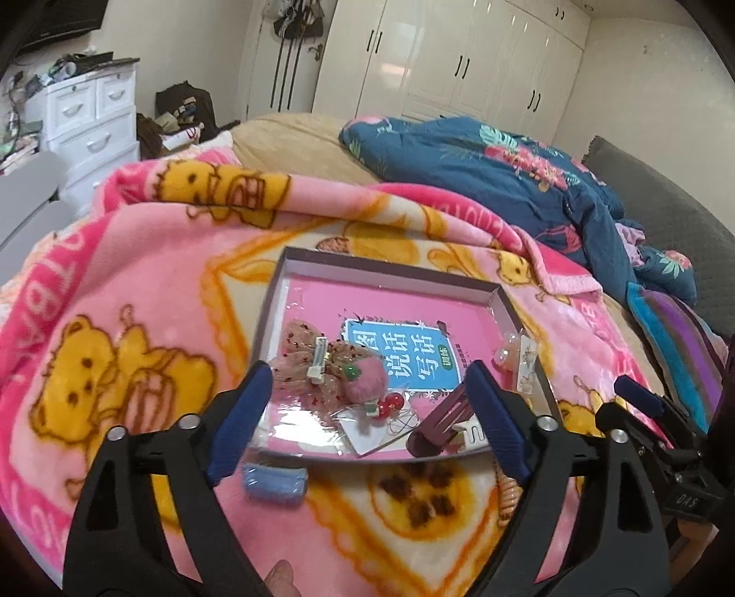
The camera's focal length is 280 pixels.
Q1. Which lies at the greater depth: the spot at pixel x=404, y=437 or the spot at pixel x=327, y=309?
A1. The spot at pixel x=327, y=309.

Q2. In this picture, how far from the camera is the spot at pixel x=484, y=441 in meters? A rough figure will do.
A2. 0.20 metres.

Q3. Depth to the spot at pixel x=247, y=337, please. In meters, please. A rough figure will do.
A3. 0.26 metres.

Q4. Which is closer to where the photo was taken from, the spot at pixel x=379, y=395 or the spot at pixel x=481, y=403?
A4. The spot at pixel x=481, y=403.

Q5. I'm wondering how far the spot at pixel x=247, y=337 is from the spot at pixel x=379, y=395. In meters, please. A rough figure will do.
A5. 0.14 metres.

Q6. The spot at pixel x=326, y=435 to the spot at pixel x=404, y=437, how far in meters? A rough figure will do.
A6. 0.07 metres.

